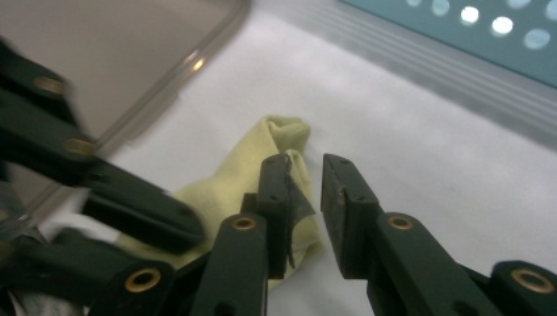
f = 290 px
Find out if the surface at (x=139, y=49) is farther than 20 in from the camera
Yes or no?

no

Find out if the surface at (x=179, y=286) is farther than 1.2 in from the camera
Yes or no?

yes

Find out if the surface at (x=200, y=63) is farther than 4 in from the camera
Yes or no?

yes

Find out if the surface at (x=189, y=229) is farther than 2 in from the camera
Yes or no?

yes

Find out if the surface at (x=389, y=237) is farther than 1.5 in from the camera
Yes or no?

yes

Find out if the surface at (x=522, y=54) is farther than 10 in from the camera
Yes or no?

no

